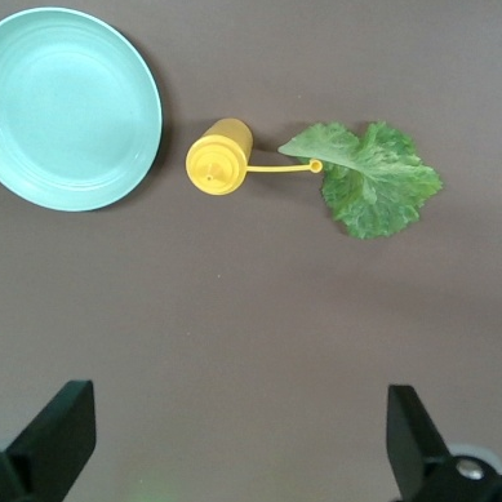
Sharing only one half of the picture, left or right, which half would mostly show the leaf?
Right.

With zero at the image's left edge, would a horizontal ruler reading at the leaf exceed one at the yellow squeeze bottle near [218, 167]?
Yes.

If the mint green plate near [61, 101] gets towed away from the middle of the image, which side goes last, right or left?
Right.

